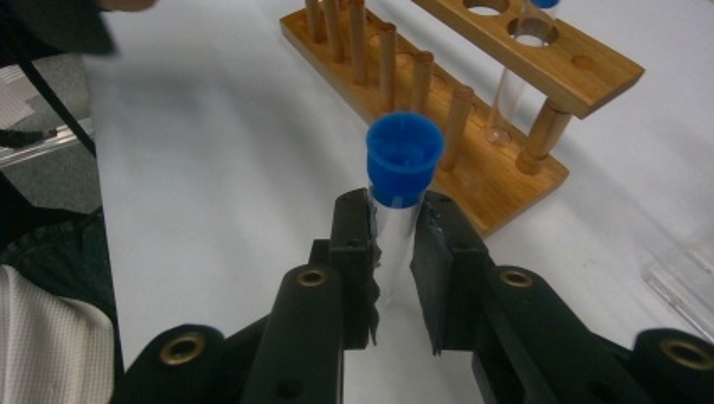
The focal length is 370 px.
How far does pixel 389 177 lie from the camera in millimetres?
71

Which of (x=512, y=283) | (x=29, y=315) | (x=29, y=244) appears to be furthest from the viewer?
(x=29, y=244)

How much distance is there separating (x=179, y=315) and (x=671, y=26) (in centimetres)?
41.9

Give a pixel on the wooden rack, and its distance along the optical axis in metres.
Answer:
[506,180], 0.208 metres

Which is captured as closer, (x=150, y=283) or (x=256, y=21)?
(x=150, y=283)

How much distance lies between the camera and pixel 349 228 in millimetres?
82

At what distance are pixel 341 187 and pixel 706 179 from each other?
22.2cm

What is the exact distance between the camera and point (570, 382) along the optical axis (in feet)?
0.154

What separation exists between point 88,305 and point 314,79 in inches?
9.34

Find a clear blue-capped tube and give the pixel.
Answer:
(403,180)

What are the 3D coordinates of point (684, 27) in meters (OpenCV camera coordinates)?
(0.266, -0.141, 0.294)

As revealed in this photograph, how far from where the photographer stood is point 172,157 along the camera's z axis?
0.822ft

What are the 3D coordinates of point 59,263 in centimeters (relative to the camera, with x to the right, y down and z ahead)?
(-23.1, 4.7, 28.2)

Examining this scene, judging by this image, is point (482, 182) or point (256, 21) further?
point (256, 21)

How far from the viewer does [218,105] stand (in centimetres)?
27.6

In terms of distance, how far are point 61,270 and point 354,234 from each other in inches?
12.07

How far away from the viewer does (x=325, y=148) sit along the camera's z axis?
0.247 m

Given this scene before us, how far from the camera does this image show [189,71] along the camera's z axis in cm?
29.8

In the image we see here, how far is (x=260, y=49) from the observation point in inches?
12.14
